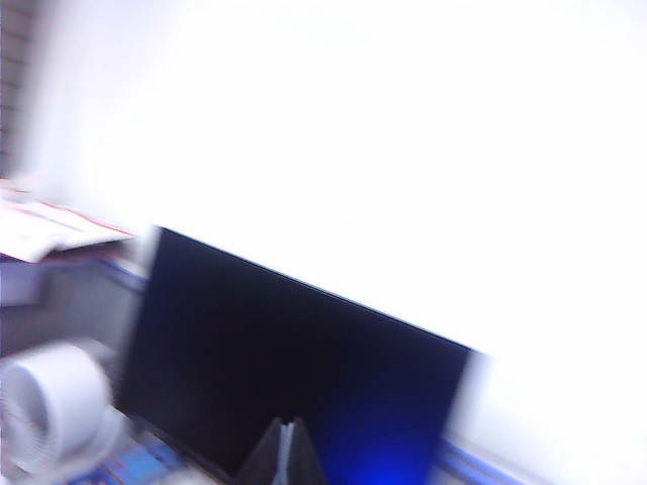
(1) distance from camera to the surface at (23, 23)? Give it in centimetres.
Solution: 101.0 cm
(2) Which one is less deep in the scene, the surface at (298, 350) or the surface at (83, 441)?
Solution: the surface at (298, 350)
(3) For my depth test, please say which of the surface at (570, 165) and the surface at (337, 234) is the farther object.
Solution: the surface at (337, 234)
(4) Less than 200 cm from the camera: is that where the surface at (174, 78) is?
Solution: yes
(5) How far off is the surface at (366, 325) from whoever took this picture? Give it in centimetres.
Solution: 59.2 cm
